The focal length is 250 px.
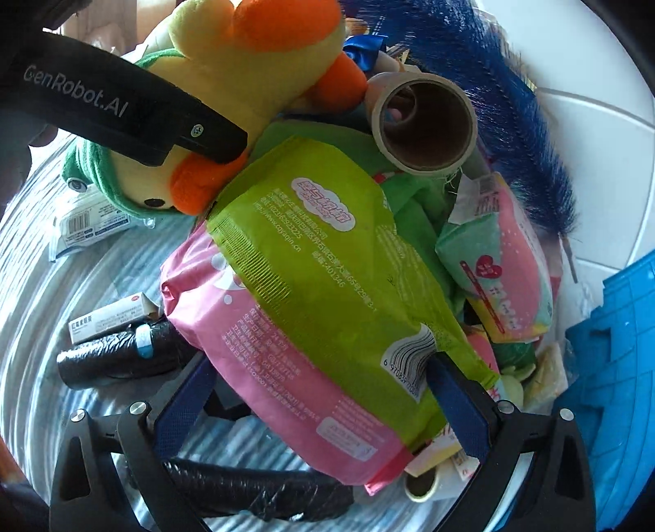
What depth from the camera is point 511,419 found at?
0.174 ft

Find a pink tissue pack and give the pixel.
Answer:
(500, 266)

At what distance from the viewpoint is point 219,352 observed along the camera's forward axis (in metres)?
0.085

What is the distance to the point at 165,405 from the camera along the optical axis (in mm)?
62

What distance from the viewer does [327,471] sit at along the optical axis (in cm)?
8.0

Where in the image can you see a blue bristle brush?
(512, 123)

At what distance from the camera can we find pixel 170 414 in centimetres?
6.3

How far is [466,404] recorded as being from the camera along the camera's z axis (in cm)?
6.8

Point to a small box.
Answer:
(111, 319)

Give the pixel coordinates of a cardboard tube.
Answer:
(426, 123)

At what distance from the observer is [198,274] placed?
0.299ft

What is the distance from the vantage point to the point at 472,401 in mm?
67

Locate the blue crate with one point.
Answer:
(614,368)

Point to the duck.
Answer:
(254, 61)
